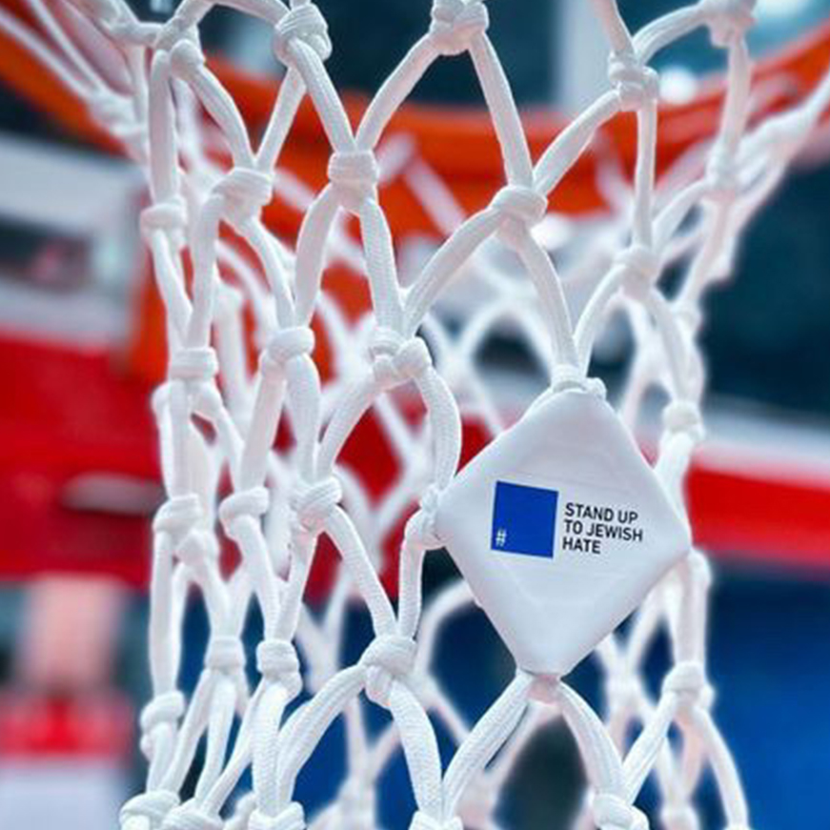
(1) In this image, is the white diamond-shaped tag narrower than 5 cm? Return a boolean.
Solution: False
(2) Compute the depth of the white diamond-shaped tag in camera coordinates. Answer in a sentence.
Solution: The estimated depth of the white diamond-shaped tag from the camera is 64.7 cm.
